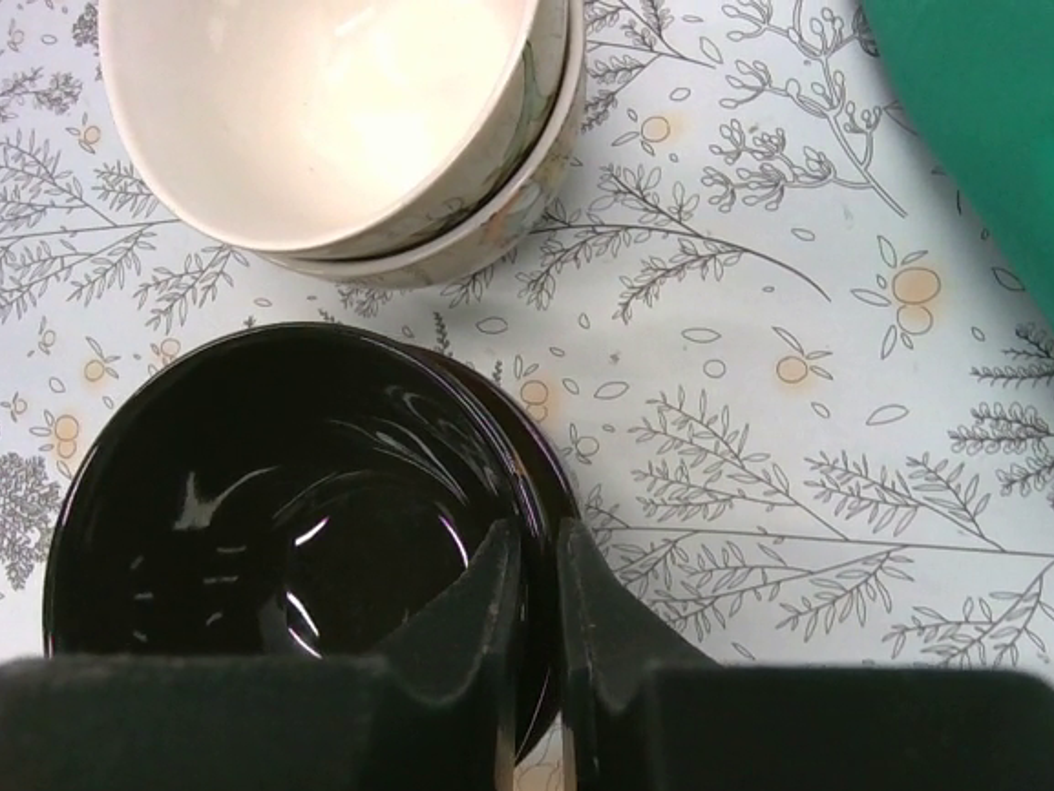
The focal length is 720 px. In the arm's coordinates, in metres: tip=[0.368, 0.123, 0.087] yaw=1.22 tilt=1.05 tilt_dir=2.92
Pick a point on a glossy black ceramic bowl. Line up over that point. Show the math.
Glossy black ceramic bowl: at (295, 530)
Going straight down, the gripper lands at: (542, 538)
Gap right in the image ≈ -0.069 m
Gap up in the image ≈ 0.003 m
Image right, in the arm's axes = (cos(yaw), sin(yaw)) = (cos(1.22), sin(1.22)) = (0.344, 0.939)
Image up, in the arm's axes = (-sin(yaw), cos(yaw)) = (-0.939, 0.344)
Move = gap right * image right + gap up * image up = -0.069 * (0.344, 0.939) + 0.003 * (-0.939, 0.344) = (-0.027, -0.064) m
New position = tip + move = (0.368, 0.123) + (-0.027, -0.064) = (0.341, 0.059) m
Distance to move = sqrt((-0.027)^2 + (-0.064)^2) = 0.069 m
Already lined up (within 0.02 m)? 0.069 >= 0.02, so no
